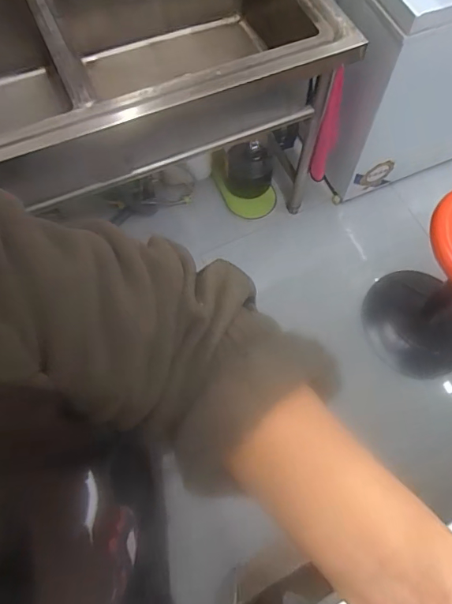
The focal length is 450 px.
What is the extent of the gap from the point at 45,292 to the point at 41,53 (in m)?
1.077

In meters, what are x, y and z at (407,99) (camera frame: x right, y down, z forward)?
(0.525, -0.585, 1.198)

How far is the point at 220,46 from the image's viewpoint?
121.3 cm

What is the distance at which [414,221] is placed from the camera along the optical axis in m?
1.552

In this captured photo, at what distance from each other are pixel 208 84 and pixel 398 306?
0.897 metres

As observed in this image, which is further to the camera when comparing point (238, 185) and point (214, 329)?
point (238, 185)

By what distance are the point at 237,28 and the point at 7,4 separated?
0.564 m

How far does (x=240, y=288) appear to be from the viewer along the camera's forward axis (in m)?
0.303

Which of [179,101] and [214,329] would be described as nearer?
[214,329]

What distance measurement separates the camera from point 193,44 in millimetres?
1193

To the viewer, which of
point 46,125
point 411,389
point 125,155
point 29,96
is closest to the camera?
point 46,125

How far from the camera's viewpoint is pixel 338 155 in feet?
4.581

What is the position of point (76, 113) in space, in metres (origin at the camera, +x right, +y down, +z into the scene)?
(-0.274, -0.355, 0.838)

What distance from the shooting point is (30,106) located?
115.3 centimetres

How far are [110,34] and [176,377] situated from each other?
3.695 feet

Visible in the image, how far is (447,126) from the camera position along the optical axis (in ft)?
4.533

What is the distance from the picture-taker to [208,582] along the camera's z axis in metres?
1.104

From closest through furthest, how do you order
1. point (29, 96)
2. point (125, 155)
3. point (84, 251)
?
point (84, 251)
point (125, 155)
point (29, 96)

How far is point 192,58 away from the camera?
121.1 centimetres

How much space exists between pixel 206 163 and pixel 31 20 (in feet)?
2.074

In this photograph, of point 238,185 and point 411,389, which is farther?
point 238,185

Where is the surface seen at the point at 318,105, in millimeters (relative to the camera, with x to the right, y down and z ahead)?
(241, -512, 1101)

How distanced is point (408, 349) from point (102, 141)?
1.065m
